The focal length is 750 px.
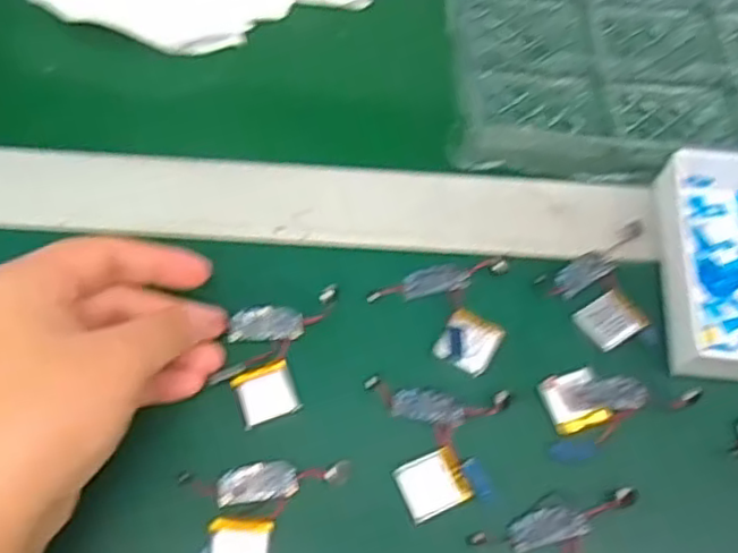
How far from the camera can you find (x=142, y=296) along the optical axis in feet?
0.989

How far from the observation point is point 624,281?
0.332m

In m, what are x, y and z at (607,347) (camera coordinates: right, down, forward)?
(0.100, 0.030, 0.314)

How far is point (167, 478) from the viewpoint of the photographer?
0.286m

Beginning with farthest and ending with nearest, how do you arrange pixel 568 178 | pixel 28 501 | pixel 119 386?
1. pixel 568 178
2. pixel 119 386
3. pixel 28 501

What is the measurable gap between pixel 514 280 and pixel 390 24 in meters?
0.441

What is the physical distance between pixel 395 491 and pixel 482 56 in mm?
225

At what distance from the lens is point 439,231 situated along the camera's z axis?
340 millimetres

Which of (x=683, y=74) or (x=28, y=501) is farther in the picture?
(x=683, y=74)

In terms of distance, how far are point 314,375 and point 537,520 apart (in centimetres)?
10.4

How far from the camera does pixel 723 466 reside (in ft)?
0.977

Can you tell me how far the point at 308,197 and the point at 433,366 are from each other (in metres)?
0.101

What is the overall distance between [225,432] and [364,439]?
0.183 feet

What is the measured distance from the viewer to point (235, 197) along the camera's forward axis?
0.353m

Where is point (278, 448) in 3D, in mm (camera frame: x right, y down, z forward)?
(-36, 68, 294)

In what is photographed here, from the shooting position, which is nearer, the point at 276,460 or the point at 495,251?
the point at 276,460

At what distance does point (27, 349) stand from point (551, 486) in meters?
0.198

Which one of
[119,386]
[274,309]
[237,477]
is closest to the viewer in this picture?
[119,386]

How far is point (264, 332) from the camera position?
313 millimetres

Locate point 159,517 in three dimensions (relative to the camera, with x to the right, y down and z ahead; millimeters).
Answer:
(-78, 90, 277)

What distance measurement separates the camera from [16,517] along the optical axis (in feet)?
0.730

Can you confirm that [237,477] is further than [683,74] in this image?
No

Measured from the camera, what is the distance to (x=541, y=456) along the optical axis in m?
0.296
